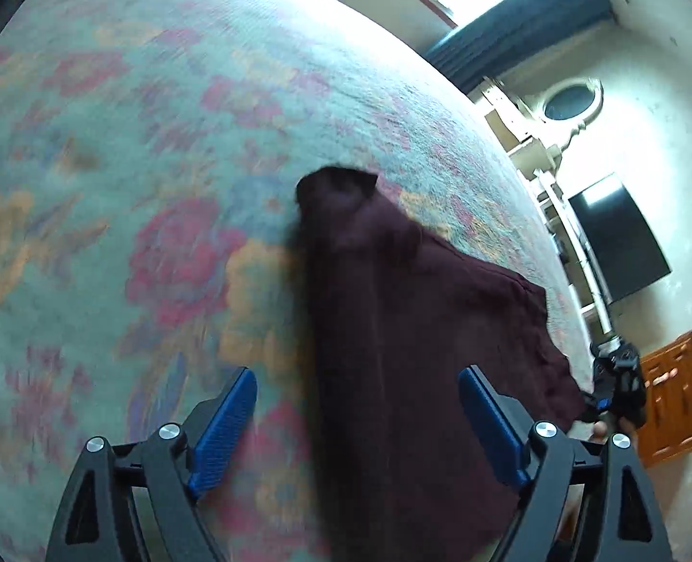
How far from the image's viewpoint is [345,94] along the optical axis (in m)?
0.330

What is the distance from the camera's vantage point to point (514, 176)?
3.057 ft

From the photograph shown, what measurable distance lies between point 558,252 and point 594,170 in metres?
0.875

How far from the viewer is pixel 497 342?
0.852 ft

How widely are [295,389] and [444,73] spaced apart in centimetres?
312.6

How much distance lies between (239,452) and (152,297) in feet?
0.256

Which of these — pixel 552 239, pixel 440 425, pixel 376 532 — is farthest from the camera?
pixel 552 239

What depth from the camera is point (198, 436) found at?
0.068 meters

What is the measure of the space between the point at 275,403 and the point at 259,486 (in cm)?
4.1

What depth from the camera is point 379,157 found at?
0.295 m

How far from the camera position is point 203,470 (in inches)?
2.35

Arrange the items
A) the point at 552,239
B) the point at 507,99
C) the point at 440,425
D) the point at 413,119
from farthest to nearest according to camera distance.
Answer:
the point at 507,99 → the point at 552,239 → the point at 413,119 → the point at 440,425

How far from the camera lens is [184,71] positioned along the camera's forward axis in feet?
0.589

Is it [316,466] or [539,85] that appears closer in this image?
[316,466]

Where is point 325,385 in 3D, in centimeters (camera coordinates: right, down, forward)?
(-1.0, 4.9, 13.3)

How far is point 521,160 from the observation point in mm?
1895

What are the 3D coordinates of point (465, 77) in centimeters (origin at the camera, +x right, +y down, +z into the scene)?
(116.7, -205.3, 225.3)

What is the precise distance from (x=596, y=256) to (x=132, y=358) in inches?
83.92

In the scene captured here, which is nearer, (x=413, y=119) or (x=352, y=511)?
(x=352, y=511)

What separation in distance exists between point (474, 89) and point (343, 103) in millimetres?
2991

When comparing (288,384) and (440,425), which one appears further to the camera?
(440,425)

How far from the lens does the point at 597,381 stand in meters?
0.266

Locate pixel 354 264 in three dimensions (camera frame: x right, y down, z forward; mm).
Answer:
(5, -9, 161)
